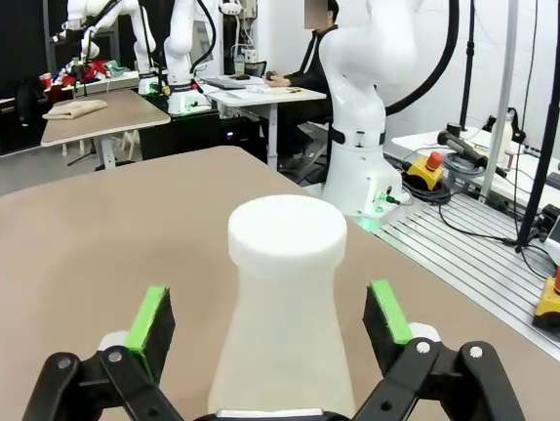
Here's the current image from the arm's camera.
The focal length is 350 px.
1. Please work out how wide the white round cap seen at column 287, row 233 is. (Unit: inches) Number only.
2.0
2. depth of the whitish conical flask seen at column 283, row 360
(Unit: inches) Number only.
6.1
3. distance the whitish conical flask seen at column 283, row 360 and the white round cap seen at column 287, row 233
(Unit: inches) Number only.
2.5
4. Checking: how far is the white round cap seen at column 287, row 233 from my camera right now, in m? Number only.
0.143
